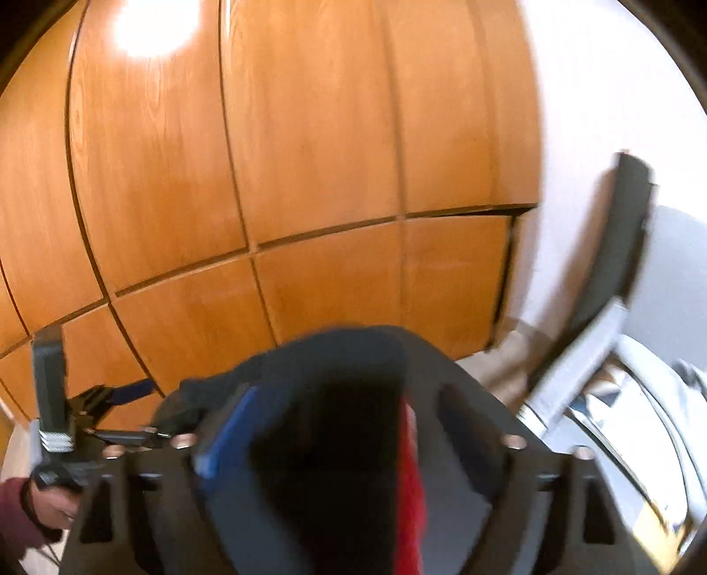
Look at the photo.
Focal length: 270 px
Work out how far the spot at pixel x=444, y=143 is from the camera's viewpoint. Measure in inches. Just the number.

24.5

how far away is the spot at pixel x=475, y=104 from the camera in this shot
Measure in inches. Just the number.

23.0

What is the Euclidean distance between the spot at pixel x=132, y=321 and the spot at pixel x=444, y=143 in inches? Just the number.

36.8

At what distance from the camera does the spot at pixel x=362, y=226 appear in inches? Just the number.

25.7

